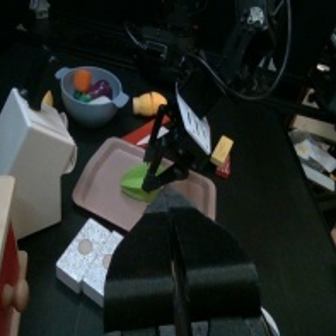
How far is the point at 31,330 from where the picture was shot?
0.975ft

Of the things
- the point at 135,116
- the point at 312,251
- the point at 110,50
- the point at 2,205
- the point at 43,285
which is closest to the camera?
the point at 2,205

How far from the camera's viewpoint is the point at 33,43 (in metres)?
0.713

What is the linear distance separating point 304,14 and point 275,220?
547 mm

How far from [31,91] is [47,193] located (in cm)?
9.9

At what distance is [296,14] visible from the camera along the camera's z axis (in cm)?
78.7

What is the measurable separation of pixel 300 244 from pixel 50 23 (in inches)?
32.86

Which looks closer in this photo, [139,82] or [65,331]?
[65,331]

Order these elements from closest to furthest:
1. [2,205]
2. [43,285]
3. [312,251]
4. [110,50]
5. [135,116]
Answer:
[2,205] < [43,285] < [312,251] < [135,116] < [110,50]

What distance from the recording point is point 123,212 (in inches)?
16.42

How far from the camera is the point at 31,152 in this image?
0.303m

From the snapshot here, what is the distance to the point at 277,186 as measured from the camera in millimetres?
532

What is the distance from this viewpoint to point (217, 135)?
0.604 meters

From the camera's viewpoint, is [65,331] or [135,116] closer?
[65,331]

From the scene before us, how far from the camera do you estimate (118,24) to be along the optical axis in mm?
876

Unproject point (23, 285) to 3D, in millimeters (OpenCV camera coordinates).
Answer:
(-141, 86, 256)

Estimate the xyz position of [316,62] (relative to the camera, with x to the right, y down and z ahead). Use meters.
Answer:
(0.472, -0.253, 0.852)

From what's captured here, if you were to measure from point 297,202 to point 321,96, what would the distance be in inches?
15.16

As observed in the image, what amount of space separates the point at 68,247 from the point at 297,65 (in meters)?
0.818

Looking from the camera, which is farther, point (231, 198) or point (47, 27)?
point (47, 27)

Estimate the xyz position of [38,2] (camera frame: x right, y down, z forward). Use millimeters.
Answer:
(-414, -397, 828)

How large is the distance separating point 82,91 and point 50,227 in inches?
10.20

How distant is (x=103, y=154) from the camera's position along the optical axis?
47.3 centimetres
